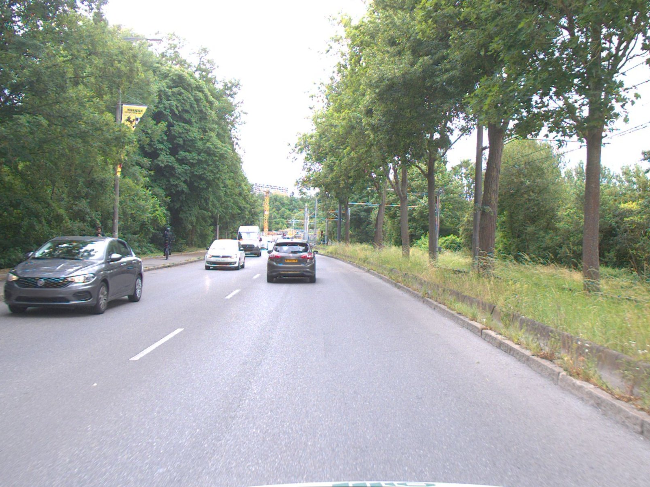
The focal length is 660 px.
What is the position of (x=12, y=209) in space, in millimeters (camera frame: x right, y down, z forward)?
(-11683, -1213, 24981)

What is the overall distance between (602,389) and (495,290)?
667 centimetres

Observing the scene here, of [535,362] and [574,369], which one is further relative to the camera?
[535,362]

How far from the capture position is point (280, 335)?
10.5 metres

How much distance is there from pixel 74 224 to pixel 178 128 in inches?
796

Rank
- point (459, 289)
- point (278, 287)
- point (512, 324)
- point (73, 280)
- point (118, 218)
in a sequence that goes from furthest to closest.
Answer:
point (118, 218), point (278, 287), point (459, 289), point (73, 280), point (512, 324)

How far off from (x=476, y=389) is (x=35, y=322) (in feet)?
27.5

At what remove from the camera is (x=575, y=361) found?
280 inches

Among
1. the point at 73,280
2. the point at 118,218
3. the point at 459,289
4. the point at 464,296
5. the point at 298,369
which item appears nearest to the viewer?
the point at 298,369

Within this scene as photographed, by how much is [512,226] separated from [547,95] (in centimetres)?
4310

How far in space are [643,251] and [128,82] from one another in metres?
28.8

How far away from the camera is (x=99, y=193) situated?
3266cm

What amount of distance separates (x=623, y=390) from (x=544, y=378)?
4.80ft

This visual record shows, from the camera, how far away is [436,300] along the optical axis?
15393mm

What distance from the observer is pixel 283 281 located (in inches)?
956

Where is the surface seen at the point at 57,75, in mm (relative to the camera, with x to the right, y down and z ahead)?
(-7966, -4771, 19853)

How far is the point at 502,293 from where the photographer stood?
40.5ft

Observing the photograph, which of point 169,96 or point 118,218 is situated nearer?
point 118,218

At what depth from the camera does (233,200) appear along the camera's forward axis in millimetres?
71416

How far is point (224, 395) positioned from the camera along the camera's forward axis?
672 cm

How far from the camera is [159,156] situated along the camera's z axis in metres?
48.9

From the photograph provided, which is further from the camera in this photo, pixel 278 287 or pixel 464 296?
pixel 278 287

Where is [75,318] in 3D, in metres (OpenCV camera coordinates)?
(-4.59, 1.32, 12.27)
